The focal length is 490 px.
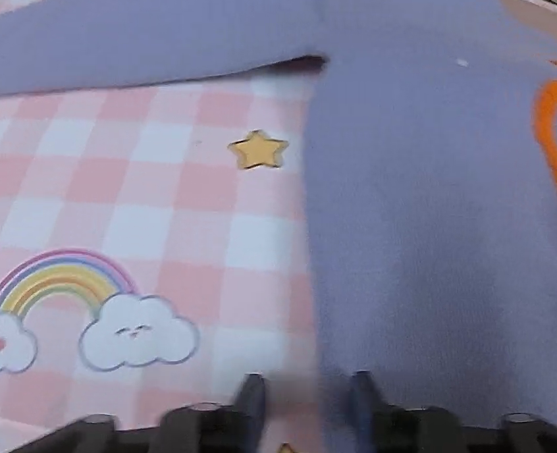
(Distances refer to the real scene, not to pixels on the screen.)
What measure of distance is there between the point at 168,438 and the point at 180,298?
0.104 meters

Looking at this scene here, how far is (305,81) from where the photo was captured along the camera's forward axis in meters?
0.266

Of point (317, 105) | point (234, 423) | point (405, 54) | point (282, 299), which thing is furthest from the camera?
point (405, 54)

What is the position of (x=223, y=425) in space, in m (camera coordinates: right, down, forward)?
(-0.012, 0.040, 0.093)

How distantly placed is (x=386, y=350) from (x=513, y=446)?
0.085m

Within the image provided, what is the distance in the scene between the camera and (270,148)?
0.233 m

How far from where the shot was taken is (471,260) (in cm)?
18.2

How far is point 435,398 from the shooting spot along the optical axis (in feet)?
0.483

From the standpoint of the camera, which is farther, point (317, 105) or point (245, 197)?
point (317, 105)

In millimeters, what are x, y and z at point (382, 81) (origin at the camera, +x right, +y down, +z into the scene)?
(55, -78, 252)

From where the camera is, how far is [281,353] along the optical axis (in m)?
0.175

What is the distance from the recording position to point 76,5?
0.972 feet

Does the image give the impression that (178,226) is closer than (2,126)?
Yes

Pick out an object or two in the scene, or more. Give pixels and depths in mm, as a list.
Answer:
- pink checked bed cover (58,181): 213 mm
- sweater (440,220): 192 mm

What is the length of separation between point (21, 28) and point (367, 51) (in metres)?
0.228

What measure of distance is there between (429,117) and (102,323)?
6.93 inches

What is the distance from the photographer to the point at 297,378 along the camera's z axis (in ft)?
0.556

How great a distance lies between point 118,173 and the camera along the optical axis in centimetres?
21.8
